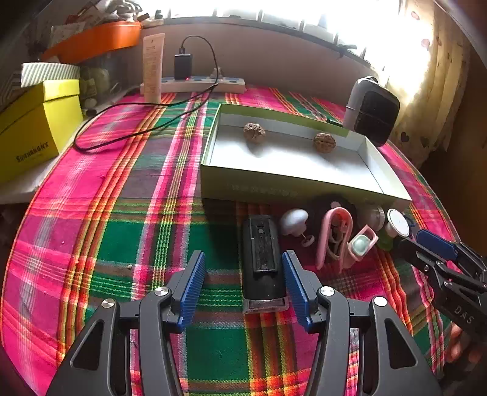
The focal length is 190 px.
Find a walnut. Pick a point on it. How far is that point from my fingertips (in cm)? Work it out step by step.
Where the fingertips would meet: at (242, 255), depth ≈ 13.1 cm
Walnut: at (254, 132), depth ≈ 21.1 cm
Ahead = object depth - fingertip depth = 21.1 - 13.1 = 8.0 cm
Right of the fingertips ≈ 1.4 cm
Down from the fingertips ≈ -12.3 cm
Total distance = sqrt(ahead^2 + right^2 + down^2) = sqrt(8.0^2 + 1.4^2 + (-12.3)^2) = 14.7 cm
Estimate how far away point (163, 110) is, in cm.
27.5
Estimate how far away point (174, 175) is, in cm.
17.5
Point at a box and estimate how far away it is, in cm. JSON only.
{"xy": [225, 178], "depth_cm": 14.1}
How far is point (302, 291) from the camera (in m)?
0.077
